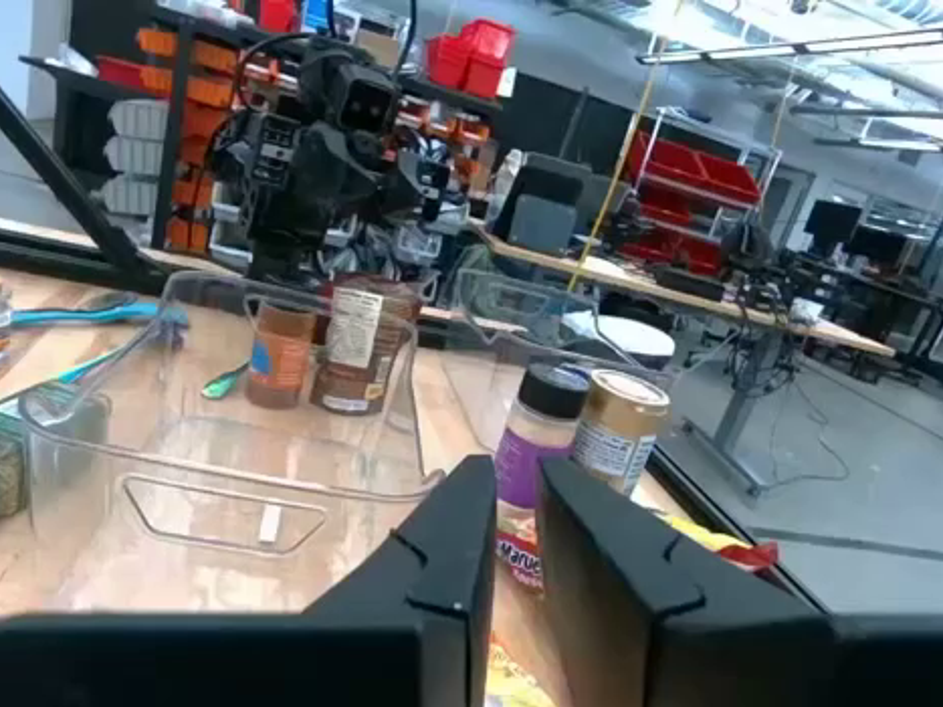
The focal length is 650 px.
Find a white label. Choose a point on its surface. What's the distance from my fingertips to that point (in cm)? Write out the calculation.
Where the fingertips would meet: pixel (512, 478), depth ≈ 10.9 cm
White label: pixel (358, 304), depth ≈ 52.4 cm
Ahead = object depth − fingertip depth = 52.4 − 10.9 = 41.5 cm
Right of the fingertips ≈ -8.4 cm
Down from the fingertips ≈ -6.9 cm
Distance = √(ahead² + right² + down²) = √(41.5² + (-8.4)² + (-6.9)²) = 42.9 cm
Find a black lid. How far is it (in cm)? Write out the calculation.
Location: (556, 386)
Edge pixels: (521, 383), (584, 398)
Apparent size = √((584 − 521)² + (398 − 383)²) = 65 px
True size ≈ 4.2 cm
Depth = focal length × true size ÷ apparent size = 650 × 4.2 ÷ 65 = 42.0 cm
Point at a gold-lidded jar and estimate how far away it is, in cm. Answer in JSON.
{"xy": [629, 405], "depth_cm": 43.6}
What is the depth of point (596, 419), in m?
0.446
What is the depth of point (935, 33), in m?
4.351
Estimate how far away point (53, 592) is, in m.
0.294
